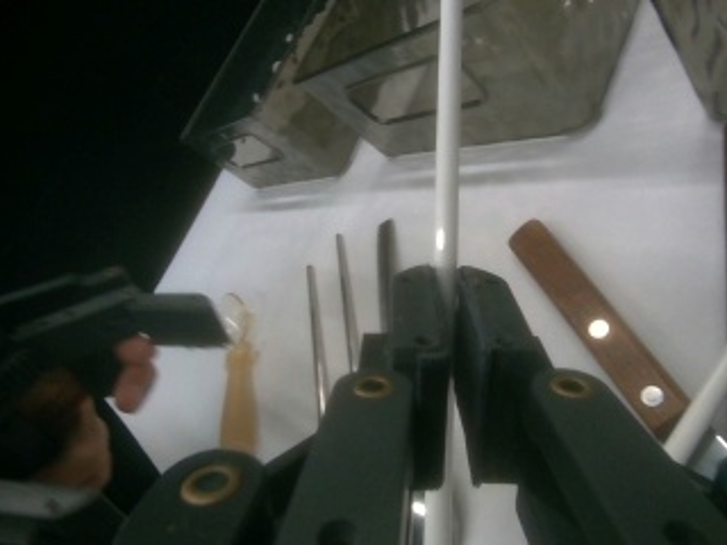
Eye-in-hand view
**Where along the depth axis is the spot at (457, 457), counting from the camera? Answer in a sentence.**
The picture puts the spot at (457, 457) at a depth of 18.2 cm.

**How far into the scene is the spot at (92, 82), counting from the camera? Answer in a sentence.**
The spot at (92, 82) lies at roughly 107.3 cm from the camera.

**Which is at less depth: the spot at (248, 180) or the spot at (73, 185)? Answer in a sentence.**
Of the spot at (248, 180) and the spot at (73, 185), the shallower in depth is the spot at (248, 180).

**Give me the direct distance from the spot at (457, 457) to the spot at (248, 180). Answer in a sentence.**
The spot at (457, 457) and the spot at (248, 180) sit about 34.4 cm from each other.

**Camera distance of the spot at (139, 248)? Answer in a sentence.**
The spot at (139, 248) has a depth from the camera of 113.1 cm.

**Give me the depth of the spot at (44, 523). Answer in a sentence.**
The range from the camera to the spot at (44, 523) is 14.4 cm.

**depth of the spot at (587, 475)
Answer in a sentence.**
The distance between the lens and the spot at (587, 475) is 5.0 cm.

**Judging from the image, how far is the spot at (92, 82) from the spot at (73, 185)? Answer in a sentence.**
Taking depth into account, the spot at (92, 82) and the spot at (73, 185) are 21.8 cm apart.

